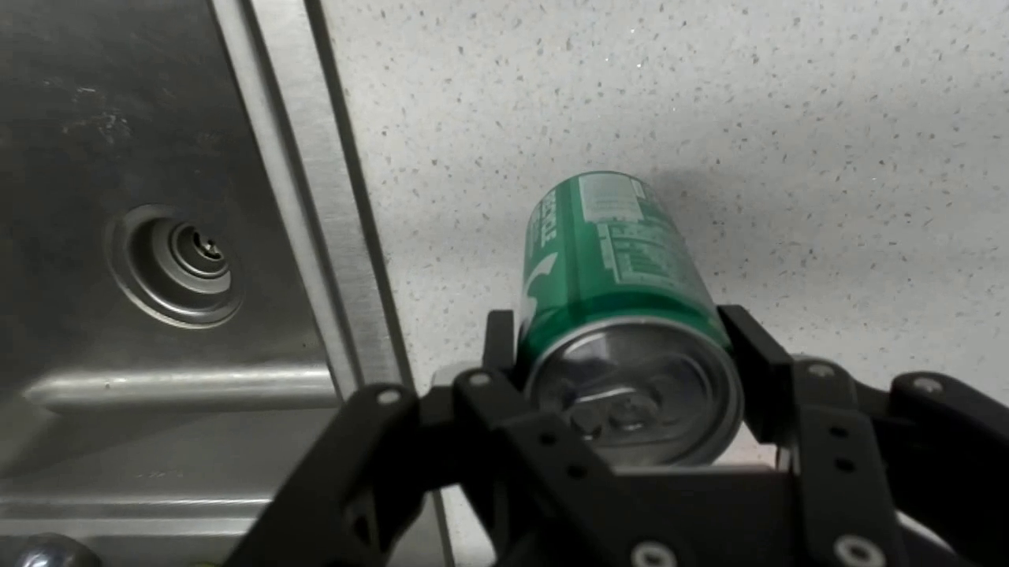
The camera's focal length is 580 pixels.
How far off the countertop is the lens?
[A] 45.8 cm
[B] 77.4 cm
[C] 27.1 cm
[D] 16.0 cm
[C] 27.1 cm
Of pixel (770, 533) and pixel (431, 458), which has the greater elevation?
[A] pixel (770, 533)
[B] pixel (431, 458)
[A] pixel (770, 533)
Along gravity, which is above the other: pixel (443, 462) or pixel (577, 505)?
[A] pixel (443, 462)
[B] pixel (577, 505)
[B] pixel (577, 505)
